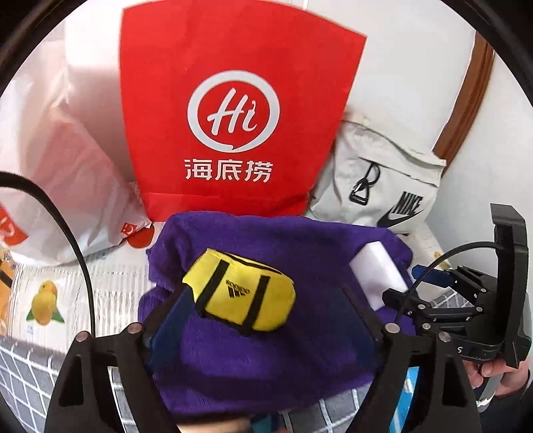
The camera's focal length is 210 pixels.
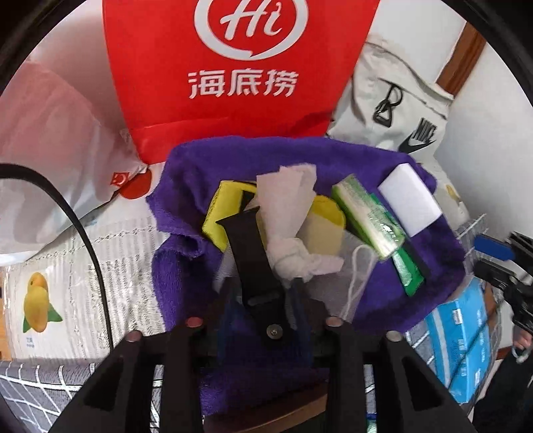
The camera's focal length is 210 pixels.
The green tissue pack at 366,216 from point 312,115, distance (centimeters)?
Close to 12.8 cm.
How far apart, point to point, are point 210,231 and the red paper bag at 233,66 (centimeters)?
About 13.6 cm.
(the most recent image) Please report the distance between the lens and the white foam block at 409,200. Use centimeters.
That's 20.0 cm.
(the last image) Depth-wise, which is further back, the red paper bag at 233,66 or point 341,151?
My answer is point 341,151.
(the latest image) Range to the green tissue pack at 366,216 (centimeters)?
Depth: 14.8 cm.
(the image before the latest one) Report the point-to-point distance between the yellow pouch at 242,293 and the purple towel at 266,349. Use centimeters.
Best guess: 6.5 cm.
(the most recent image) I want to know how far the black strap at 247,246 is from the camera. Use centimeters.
It's about 12.9 cm away.
